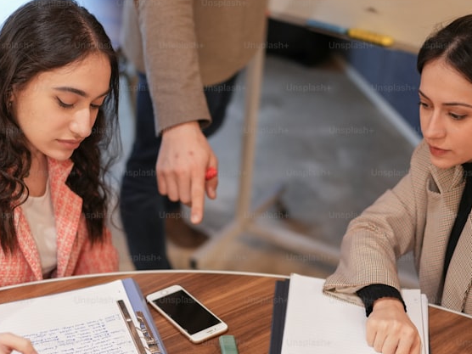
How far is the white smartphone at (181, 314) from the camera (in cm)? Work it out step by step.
Edge pixels: (157, 290), (214, 338)
Real span parallel to the image plane ≈ 12.2 cm
Span in pixels = sqrt((214 - 157)^2 + (338 - 290)^2) = 75 px
Focal length ≈ 750 px
Distance = focal length * real span / span in pixels = 750 * 12.2 / 75 = 122.0 cm
